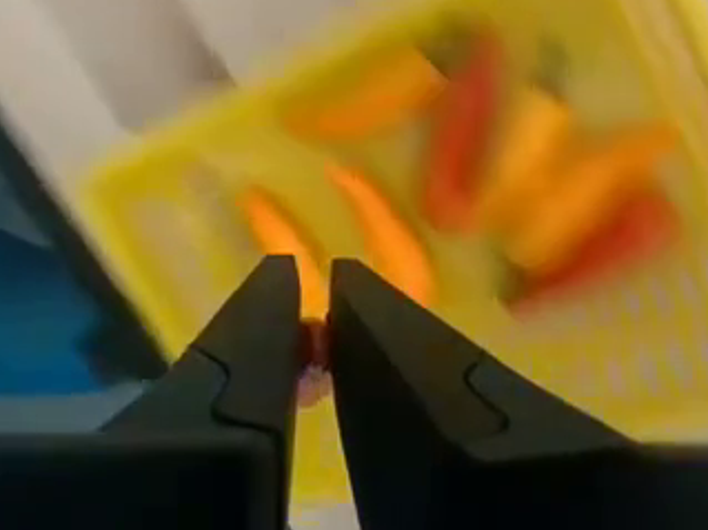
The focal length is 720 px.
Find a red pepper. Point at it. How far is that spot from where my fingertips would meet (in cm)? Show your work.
Where the fingertips would meet: at (323, 282), depth ≈ 10.9 cm
Red pepper: at (467, 100), depth ≈ 20.2 cm
Ahead = object depth − fingertip depth = 20.2 − 10.9 = 9.3 cm
Right of the fingertips ≈ 4.9 cm
Down from the fingertips ≈ -3.5 cm
Straight-line distance = √(ahead² + right² + down²) = √(9.3² + 4.9² + (-3.5)²) = 11.1 cm
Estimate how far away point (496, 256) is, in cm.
21.1
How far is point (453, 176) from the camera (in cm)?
20.8
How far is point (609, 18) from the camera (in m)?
0.18
